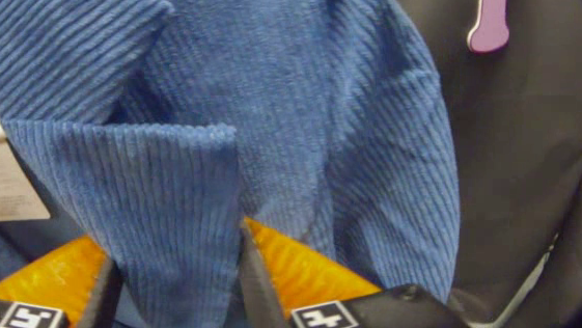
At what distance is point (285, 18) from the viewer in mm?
98

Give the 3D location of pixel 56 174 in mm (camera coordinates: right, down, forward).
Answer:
(-69, 7, 82)

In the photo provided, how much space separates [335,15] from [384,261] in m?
0.124

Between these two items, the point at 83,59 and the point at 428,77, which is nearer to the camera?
the point at 83,59

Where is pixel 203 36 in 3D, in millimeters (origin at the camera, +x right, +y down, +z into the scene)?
(-27, -46, 96)

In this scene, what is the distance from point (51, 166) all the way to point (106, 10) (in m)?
0.056

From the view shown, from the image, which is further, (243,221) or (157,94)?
(243,221)

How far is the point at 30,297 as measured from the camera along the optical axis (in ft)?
0.226

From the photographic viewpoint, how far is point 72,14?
6.5cm

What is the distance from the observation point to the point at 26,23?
0.201 feet

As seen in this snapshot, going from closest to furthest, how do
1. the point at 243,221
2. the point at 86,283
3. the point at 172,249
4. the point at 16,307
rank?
the point at 16,307 < the point at 86,283 < the point at 172,249 < the point at 243,221

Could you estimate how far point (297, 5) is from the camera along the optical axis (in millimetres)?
97

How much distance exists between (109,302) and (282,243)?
67 mm

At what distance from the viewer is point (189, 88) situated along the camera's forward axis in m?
0.102

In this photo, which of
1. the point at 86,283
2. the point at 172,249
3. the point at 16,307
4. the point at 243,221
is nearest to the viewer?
the point at 16,307

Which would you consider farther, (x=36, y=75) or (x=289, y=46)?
(x=289, y=46)

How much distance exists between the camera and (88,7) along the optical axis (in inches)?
2.60

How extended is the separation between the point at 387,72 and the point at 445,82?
548 millimetres

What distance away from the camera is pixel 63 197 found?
0.088m

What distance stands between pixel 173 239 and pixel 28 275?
0.053m

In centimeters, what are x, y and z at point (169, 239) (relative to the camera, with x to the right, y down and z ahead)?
(-4.0, 3.1, 10.9)

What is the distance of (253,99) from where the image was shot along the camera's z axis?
0.108 m

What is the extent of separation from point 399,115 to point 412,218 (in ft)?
0.169
